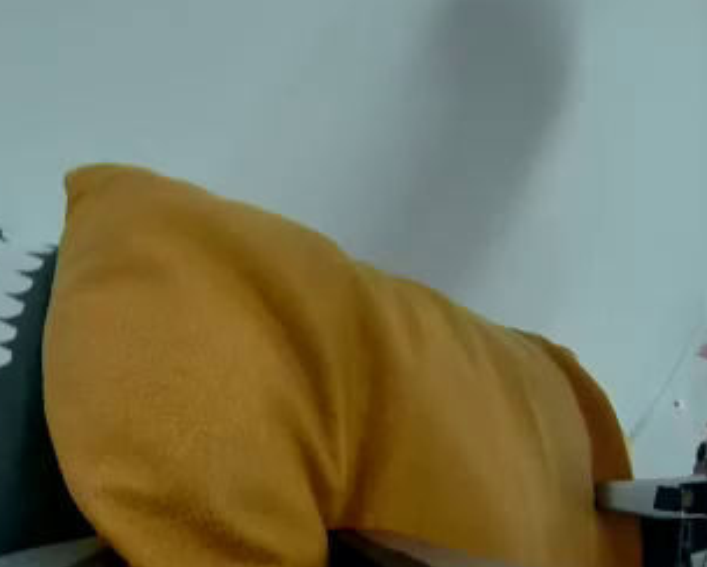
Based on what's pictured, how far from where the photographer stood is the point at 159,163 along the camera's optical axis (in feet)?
0.824

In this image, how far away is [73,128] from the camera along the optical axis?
0.210 metres

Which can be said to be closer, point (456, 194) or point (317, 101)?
point (317, 101)

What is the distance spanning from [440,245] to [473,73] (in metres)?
0.189

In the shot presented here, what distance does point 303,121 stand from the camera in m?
0.301

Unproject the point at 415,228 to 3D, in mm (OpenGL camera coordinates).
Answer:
(65, 58, -387)

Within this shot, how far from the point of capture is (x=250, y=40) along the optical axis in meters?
0.261

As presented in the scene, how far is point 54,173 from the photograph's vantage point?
8.22 inches

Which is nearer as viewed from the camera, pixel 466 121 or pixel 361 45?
pixel 361 45

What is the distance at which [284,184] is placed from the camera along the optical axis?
12.10 inches

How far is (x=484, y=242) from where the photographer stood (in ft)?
1.457

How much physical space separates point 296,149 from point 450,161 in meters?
0.170

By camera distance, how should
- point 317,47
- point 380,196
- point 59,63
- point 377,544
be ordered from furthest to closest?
1. point 380,196
2. point 317,47
3. point 59,63
4. point 377,544

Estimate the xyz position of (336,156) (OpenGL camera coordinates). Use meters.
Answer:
(-0.013, 0.115, -0.324)

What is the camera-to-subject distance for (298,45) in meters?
0.281

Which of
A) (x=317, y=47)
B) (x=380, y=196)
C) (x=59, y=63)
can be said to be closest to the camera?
(x=59, y=63)

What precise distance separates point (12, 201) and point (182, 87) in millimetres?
162

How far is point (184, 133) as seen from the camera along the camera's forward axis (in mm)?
256

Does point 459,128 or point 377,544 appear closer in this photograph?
point 377,544

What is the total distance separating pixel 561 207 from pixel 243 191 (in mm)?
442

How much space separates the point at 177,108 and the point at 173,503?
28.5cm

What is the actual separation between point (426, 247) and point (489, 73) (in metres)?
0.208

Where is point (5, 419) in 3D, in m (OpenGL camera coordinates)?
(-0.233, -0.085, -0.150)
